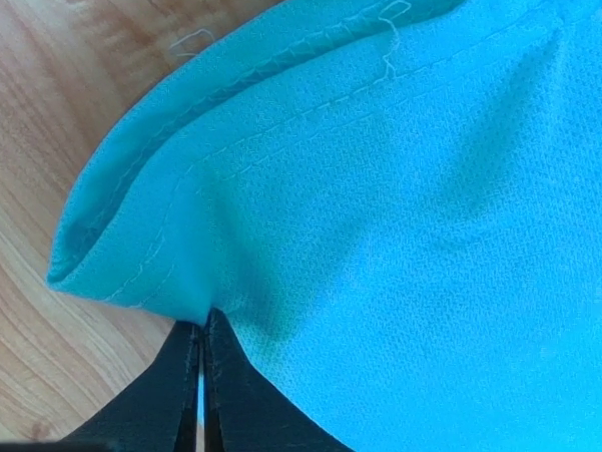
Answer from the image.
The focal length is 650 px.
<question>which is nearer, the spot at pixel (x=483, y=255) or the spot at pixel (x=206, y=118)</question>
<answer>spot at pixel (x=206, y=118)</answer>
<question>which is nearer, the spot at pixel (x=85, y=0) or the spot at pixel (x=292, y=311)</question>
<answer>spot at pixel (x=85, y=0)</answer>
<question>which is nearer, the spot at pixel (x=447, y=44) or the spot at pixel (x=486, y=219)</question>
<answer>spot at pixel (x=447, y=44)</answer>
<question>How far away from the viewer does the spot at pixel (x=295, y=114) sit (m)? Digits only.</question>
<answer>0.127</answer>
